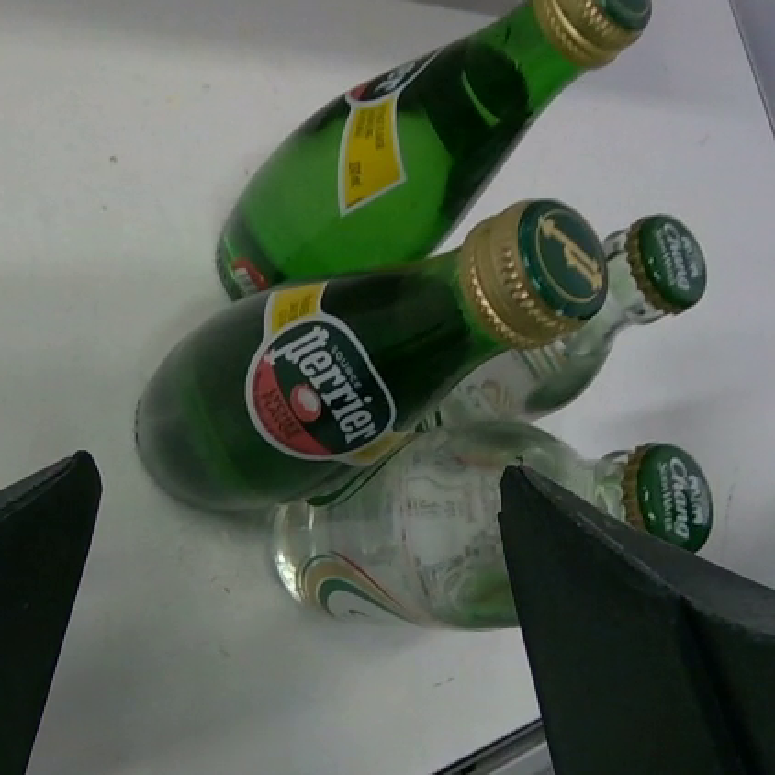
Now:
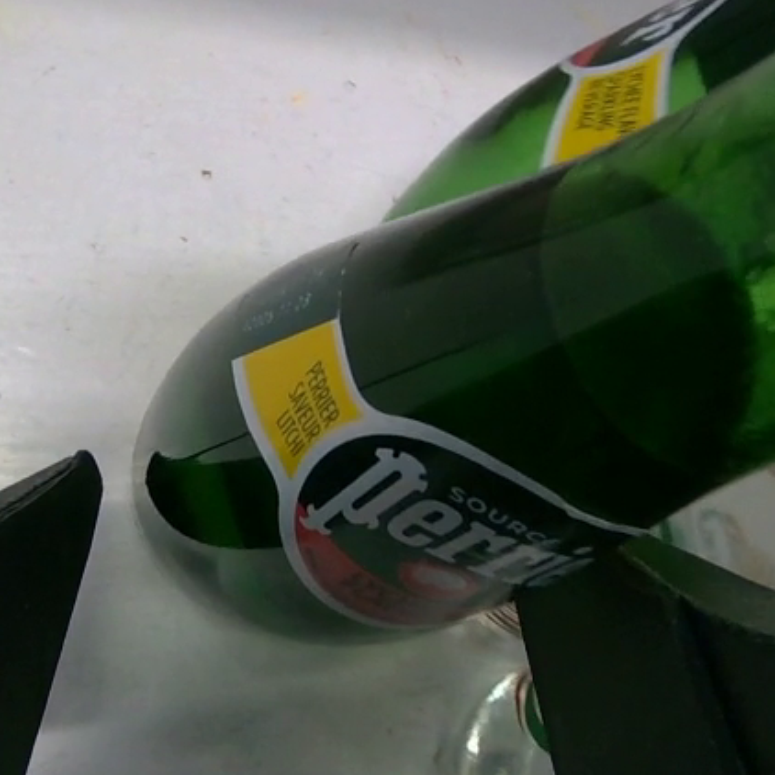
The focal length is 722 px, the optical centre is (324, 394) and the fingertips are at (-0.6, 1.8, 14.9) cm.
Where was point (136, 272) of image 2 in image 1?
[72, 235]
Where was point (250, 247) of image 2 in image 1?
[152, 212]
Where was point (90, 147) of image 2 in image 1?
[27, 144]
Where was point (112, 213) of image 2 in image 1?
[50, 192]
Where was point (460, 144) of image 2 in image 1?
[294, 137]
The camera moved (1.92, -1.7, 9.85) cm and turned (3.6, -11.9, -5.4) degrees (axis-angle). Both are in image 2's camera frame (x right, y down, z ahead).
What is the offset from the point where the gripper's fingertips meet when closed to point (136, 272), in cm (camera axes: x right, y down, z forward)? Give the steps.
Match in image 1: (72, 235)
Lens distortion: small
Corrected for the turn = (72, 235) rotated by (-3.6, 11.9, 5.4) degrees = (246, 273)
Shift in x = 246 − 136 = 110 px
Pixels from centre = 246 − 324 = -78 px
Depth = (focal length × move right − pixels from centre × move ahead) ÷ shift = (722 × 1.92 − (-78) × 9.85) ÷ 110 = (1386.24 − (-768.3)) ÷ 110 = 2154.54 ÷ 110 = 19.6 cm
Right of the camera = (x − centre x) × depth ÷ focal length = (136 − 324) × 19.6 ÷ 722 = -5.1 cm
Down from the camera = (y − centre y) × depth ÷ focal length = (272 − 394) × 19.6 ÷ 722 = -3.3 cm
Offset = (right, down, depth) − fingertips = (-5.1, -3.3, 19.6) − (-0.6, 1.8, 14.9) = (-4.5, -5.1, 4.7) cm
Would closing now pinch that exact spot? no
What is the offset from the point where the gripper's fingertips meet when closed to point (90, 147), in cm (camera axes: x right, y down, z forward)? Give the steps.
Match in image 1: (27, 144)
Lens distortion: small
Corrected for the turn = (27, 144) rotated by (-3.6, 11.9, 5.4) degrees = (215, 188)
Shift in x = 215 − 90 = 125 px
Pixels from centre = 215 − 324 = -109 px
Depth = (focal length × move right − pixels from centre × move ahead) ÷ shift = (722 × 1.92 − (-109) × 9.85) ÷ 125 = (1386.24 − (-1073.65)) ÷ 125 = 2459.89 ÷ 125 = 19.7 cm
Right of the camera = (x − centre x) × depth ÷ focal length = (90 − 324) × 19.7 ÷ 722 = -6.4 cm
Down from the camera = (y − centre y) × depth ÷ focal length = (147 − 394) × 19.7 ÷ 722 = -6.7 cm
Offset = (right, down, depth) − fingertips = (-6.4, -6.7, 19.7) − (-0.6, 1.8, 14.9) = (-5.8, -8.5, 4.8) cm
Would closing now pinch that exact spot? no
